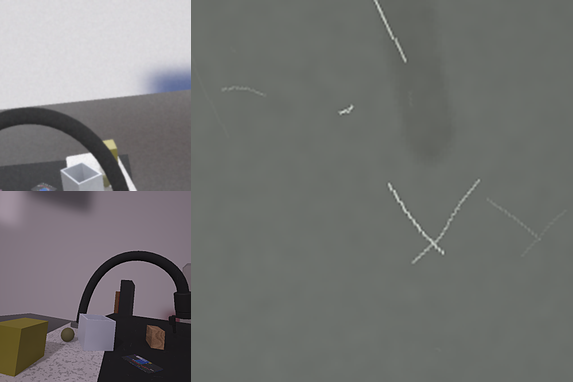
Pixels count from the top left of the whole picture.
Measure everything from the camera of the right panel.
what is distance of the point at [392, 379] to the camera
(in centimeters) 17.1
what is distance of the point at [494, 164] to the camera
(in centimeters) 18.2
what is distance of the point at [527, 302] to the camera
(in centimeters) 18.1
what is distance of the point at [430, 87] to the camera
(in centimeters) 17.9
what is distance of the point at [563, 379] to the camera
(in centimeters) 18.2
Find the distance between the point at [430, 87] and the point at [527, 302]. (in centimeters) 6.3
Find the distance between the point at [563, 379] and the point at [392, 379]. (in centimeters) 4.5
